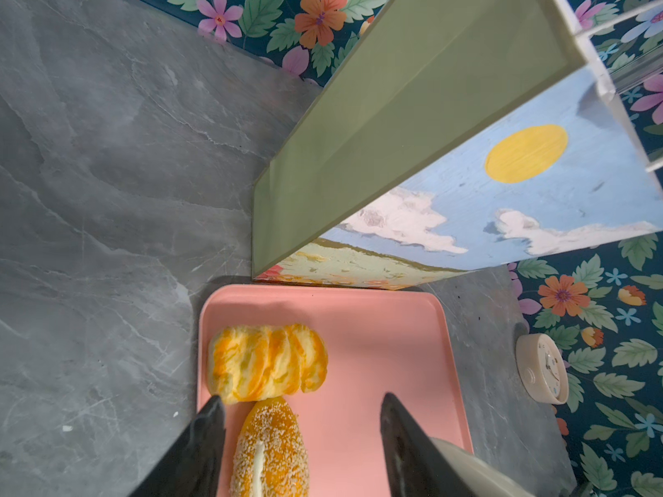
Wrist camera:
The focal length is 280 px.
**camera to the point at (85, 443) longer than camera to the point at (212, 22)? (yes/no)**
no

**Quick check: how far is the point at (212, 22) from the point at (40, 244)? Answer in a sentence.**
The straight-line distance between the point at (212, 22) and the point at (40, 244) is 33.7 centimetres.

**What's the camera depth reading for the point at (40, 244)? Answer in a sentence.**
The camera sees the point at (40, 244) at a depth of 19.1 centimetres.

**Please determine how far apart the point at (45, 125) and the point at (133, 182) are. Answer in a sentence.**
Measured in 3D, the distance from the point at (45, 125) to the point at (133, 182) is 7.6 centimetres.

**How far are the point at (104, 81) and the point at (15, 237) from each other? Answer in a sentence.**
As the crow flies, the point at (104, 81) to the point at (15, 237) is 16.2 centimetres.

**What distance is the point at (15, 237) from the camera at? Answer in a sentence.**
The z-distance from the camera to the point at (15, 237) is 18.3 centimetres.

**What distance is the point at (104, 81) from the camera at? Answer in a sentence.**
Relative to the camera, the point at (104, 81) sits at a depth of 25.3 centimetres.

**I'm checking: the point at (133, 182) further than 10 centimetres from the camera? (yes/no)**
yes

